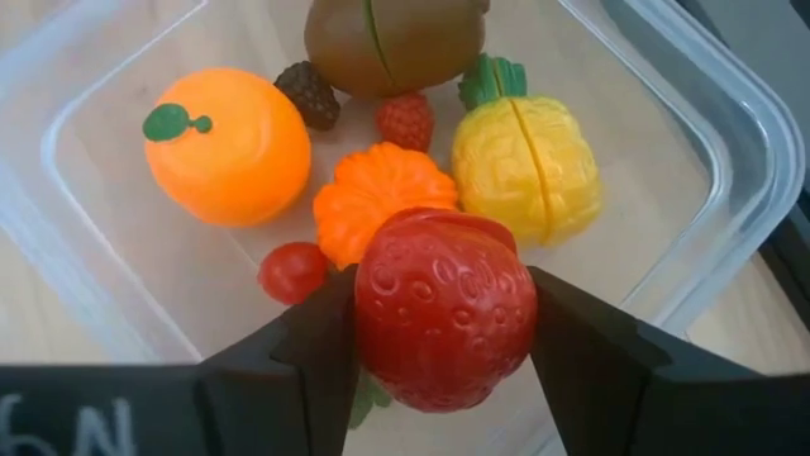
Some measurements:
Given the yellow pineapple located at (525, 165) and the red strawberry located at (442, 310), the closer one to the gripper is the red strawberry.
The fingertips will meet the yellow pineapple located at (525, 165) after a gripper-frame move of 29 mm right, 26 mm up and 38 mm forward.
